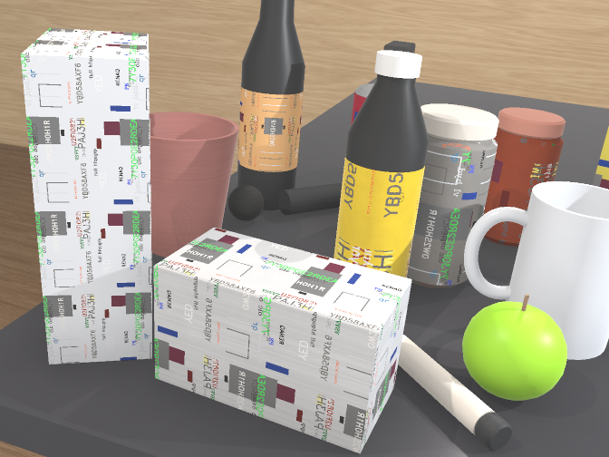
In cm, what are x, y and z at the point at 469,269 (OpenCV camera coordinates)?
(11.7, 2.9, 45.3)

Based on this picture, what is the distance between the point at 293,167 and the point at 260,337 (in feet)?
1.049

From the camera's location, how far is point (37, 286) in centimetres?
204.8

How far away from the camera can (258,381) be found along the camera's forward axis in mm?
344

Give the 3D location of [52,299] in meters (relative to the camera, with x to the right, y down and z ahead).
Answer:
(-0.143, 0.040, 0.363)

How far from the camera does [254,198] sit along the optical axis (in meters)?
0.587

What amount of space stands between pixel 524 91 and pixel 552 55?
6.84 inches

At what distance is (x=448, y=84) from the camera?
2.752 metres

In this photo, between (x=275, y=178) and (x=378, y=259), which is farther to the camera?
(x=275, y=178)

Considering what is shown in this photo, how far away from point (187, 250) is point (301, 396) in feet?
0.342

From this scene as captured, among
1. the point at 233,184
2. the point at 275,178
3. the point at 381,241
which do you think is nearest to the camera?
the point at 381,241

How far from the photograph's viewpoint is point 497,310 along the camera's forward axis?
1.240 feet

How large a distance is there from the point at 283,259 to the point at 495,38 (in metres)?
2.544

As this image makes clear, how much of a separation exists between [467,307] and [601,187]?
13.2cm

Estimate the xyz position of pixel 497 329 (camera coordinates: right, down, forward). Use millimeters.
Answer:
(111, 58, 366)

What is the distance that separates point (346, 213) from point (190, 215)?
0.424ft

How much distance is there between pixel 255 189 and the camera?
0.592m

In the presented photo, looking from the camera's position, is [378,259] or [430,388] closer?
[430,388]

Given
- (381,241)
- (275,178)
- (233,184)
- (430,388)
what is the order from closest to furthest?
(430,388), (381,241), (275,178), (233,184)

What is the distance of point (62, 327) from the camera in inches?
14.63

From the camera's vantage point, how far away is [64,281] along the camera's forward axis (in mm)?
360

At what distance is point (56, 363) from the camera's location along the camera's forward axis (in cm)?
38.0
